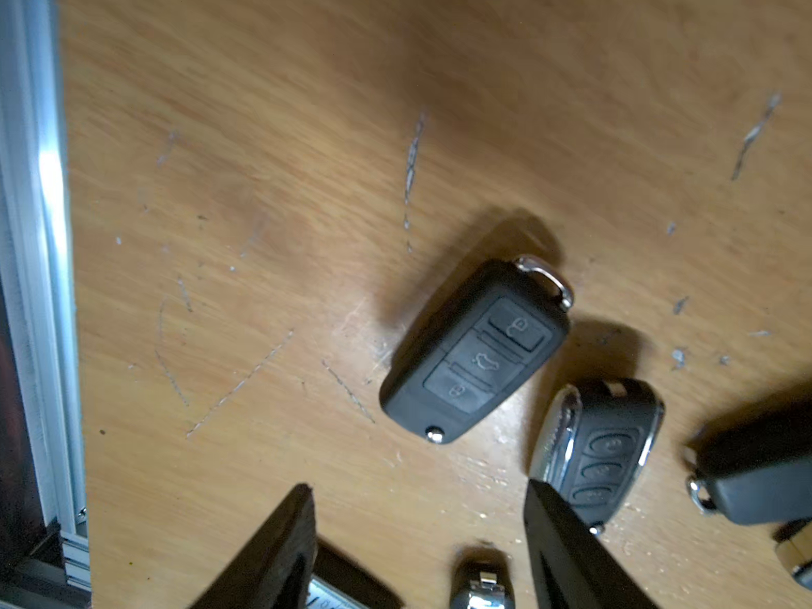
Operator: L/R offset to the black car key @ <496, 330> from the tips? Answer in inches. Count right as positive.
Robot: 0.9
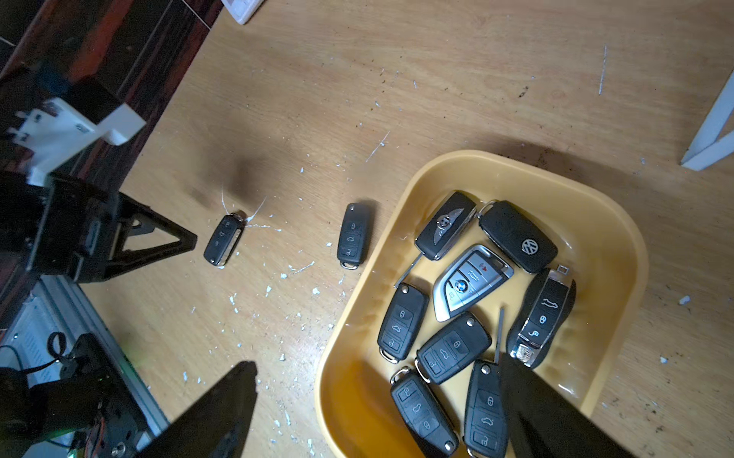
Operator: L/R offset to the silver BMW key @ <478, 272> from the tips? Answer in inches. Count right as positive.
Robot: 3.7
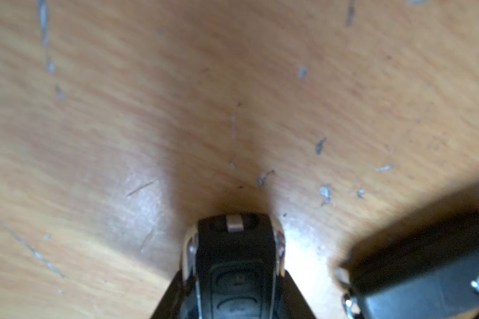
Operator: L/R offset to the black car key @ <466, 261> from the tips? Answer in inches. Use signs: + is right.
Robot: 3.4
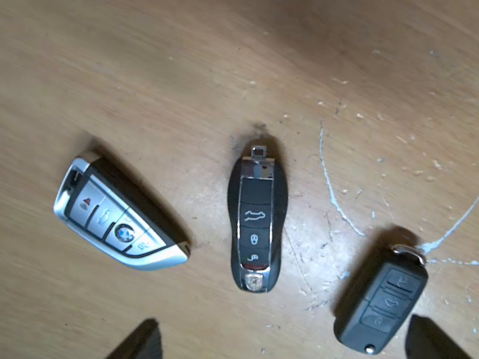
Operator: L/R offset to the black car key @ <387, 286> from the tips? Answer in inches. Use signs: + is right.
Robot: 2.4
